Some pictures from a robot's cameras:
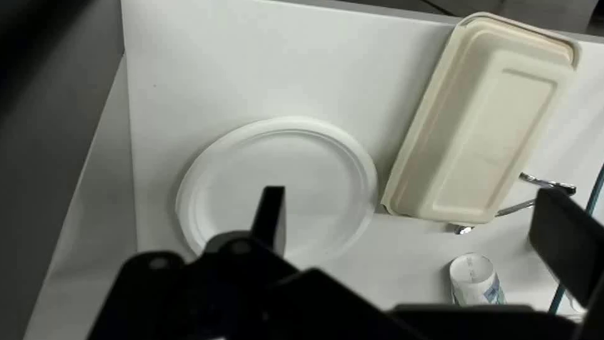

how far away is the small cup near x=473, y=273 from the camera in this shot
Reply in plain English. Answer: Depth: 25.3 in.
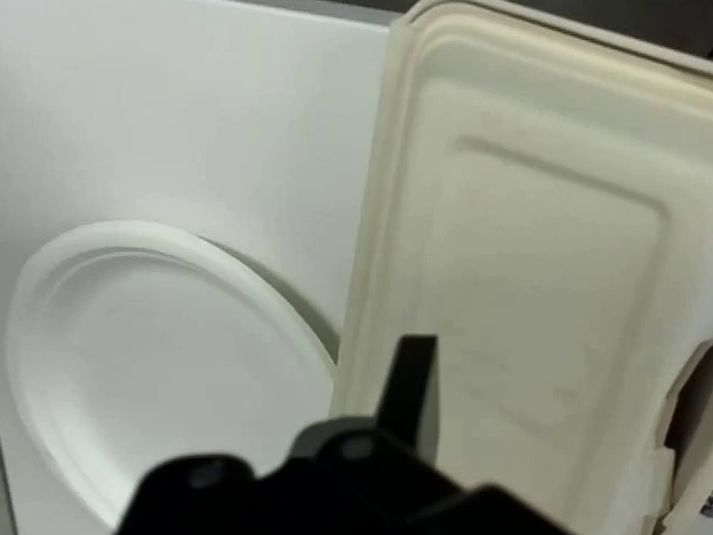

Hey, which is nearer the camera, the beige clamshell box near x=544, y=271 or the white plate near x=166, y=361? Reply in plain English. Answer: The beige clamshell box sits closer.
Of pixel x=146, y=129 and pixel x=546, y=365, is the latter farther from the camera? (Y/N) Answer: N
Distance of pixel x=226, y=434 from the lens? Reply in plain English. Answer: Pixel x=226, y=434 sits about 18.9 in away.
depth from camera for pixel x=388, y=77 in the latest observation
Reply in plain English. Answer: The camera is 11.8 in from pixel x=388, y=77 in the latest observation.
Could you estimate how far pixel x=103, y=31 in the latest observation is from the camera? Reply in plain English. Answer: 16.6 in or so.
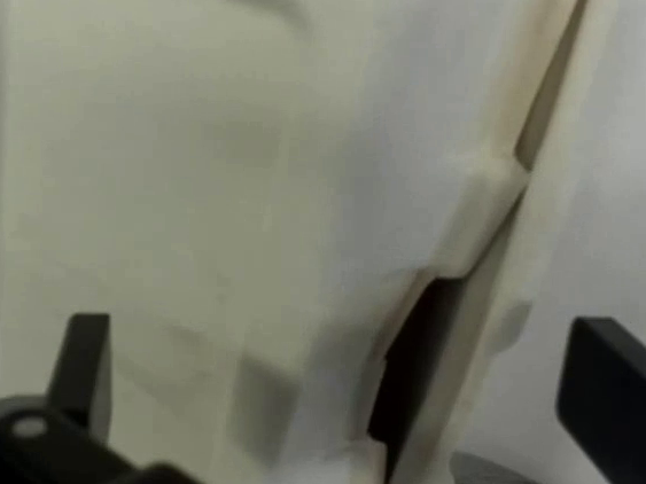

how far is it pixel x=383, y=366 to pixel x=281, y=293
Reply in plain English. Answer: It's about 1.7 in.
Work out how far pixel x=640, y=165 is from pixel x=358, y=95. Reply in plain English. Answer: Roughly 3.3 in.
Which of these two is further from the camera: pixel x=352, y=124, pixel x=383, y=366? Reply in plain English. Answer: I'd go with pixel x=383, y=366.
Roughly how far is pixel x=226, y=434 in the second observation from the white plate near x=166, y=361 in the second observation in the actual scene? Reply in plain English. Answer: I get 2.1 in.
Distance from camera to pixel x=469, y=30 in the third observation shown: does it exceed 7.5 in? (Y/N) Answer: N
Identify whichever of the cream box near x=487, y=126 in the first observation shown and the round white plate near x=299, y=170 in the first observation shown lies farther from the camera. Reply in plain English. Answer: The round white plate, by depth.
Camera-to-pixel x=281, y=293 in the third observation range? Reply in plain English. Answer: 6.8 in, roughly.
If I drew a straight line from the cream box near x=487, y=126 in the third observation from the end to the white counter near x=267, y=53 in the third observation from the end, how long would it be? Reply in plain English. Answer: 9.0 in or so.
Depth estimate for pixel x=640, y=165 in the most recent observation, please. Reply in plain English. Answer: Pixel x=640, y=165 in the most recent observation sits about 8.1 in away.
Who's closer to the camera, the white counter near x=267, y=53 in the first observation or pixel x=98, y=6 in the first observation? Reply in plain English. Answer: It's pixel x=98, y=6 in the first observation.
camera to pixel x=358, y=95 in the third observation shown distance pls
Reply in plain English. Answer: Roughly 5.9 in.
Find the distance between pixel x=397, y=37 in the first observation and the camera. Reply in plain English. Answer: Estimated at 17.9 in.
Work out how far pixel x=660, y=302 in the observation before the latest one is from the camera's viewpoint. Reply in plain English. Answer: About 10.1 in from the camera.
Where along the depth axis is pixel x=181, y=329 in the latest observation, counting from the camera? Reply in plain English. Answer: It's 7.4 in away.
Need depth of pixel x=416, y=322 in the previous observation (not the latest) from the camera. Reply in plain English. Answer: It's about 12.0 in away.
